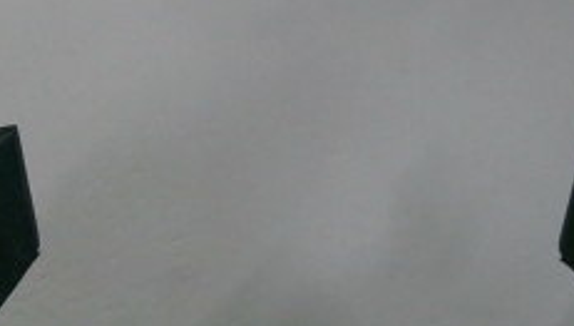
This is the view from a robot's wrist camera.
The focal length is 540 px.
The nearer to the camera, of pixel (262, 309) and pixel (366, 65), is pixel (262, 309).
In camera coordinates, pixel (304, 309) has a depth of 5.6 in.
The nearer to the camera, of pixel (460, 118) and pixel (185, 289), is pixel (185, 289).
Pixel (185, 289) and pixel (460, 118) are 3.9 in apart.
